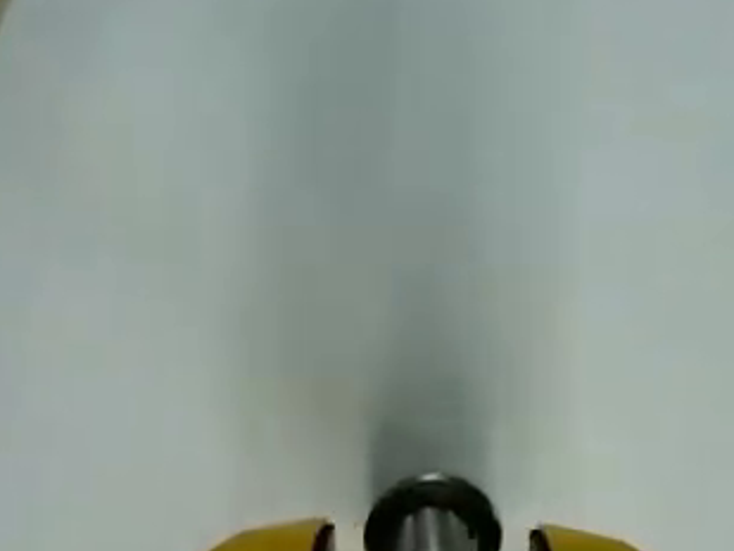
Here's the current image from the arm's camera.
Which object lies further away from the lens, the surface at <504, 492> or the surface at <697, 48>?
The surface at <697, 48>
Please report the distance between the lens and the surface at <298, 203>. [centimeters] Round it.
~16 cm
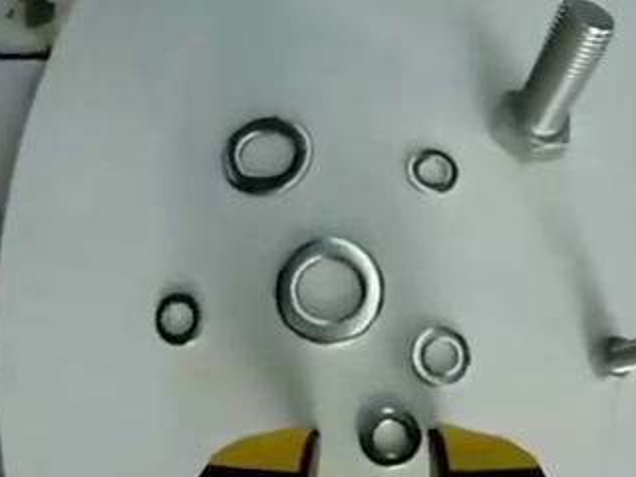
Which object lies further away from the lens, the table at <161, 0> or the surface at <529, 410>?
The table at <161, 0>
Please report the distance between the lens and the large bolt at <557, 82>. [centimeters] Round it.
~12 cm
